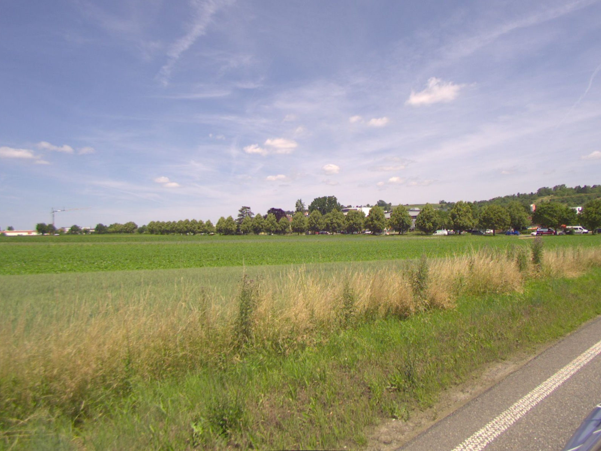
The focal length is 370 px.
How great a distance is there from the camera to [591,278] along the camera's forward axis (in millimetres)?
9366

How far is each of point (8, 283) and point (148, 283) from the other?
5.07 meters

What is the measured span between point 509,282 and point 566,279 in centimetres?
264

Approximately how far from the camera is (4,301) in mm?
9148

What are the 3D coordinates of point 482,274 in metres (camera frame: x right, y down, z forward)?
(3.78, 0.99, 7.65)

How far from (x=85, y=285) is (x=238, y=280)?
5.01 meters

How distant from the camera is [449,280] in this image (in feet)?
23.6

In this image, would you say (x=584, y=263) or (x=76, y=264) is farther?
(x=76, y=264)

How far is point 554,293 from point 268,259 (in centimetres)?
2043

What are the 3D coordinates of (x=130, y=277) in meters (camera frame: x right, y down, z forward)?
(-6.54, 1.94, 14.55)

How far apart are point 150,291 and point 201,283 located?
1650 millimetres

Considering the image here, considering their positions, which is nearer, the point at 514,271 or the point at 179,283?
the point at 514,271

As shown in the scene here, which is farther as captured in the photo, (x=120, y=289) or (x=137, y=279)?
(x=137, y=279)

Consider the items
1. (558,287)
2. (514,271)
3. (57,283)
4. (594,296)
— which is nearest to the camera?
(594,296)

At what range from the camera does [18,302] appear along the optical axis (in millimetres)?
8995

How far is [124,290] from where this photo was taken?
10.5 metres

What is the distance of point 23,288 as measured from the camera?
1217 cm

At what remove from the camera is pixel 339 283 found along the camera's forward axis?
37.4ft

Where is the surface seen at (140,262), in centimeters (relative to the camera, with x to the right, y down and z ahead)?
(-974, 221, 2298)

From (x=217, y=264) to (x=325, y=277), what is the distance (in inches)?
481

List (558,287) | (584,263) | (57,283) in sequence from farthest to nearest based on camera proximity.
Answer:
(57,283) > (584,263) > (558,287)

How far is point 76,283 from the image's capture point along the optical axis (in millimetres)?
13069

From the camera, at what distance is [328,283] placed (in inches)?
453
